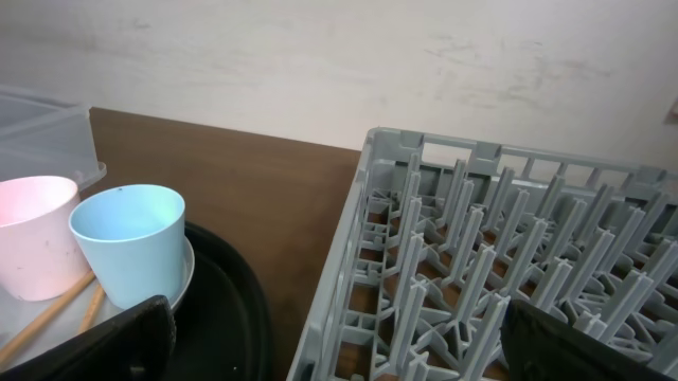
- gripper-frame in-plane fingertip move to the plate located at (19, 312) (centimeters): left 25.7, then down 13.4
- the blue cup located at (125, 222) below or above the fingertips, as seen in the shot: above
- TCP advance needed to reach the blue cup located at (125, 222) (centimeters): 19.0
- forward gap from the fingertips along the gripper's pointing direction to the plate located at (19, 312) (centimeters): 13.6
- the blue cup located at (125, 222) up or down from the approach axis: down
